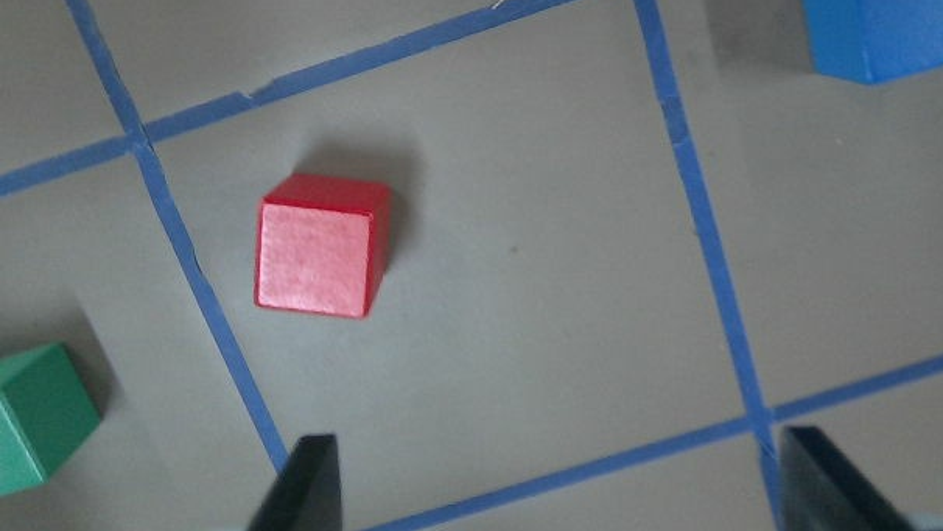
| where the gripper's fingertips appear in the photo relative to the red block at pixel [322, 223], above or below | below |
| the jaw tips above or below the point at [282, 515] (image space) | above |
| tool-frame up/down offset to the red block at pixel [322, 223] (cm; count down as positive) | -2.5 |
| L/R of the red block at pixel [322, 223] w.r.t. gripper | left |
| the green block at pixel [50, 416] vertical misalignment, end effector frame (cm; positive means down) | 7.2 |
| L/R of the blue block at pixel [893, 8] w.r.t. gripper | right |
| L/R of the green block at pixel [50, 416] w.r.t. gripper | left |
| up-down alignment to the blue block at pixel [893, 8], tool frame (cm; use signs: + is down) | -11.2 |
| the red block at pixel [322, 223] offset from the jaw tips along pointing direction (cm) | 14.5 |
